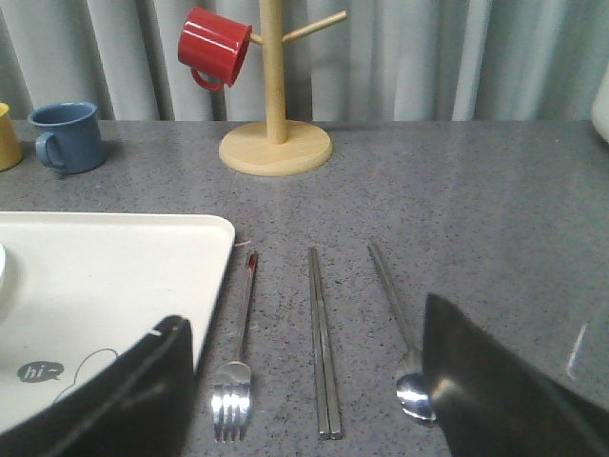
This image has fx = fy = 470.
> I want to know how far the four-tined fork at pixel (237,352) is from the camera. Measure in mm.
Somewhere near 340 mm.
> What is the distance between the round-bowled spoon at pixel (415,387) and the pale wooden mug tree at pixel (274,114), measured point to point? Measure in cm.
That's roughly 39 cm.
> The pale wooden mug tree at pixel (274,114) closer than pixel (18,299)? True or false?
False
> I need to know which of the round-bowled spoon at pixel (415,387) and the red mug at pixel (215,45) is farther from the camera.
Probably the red mug.
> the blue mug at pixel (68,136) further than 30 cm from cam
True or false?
True
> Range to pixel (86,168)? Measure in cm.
It's about 58 cm away.
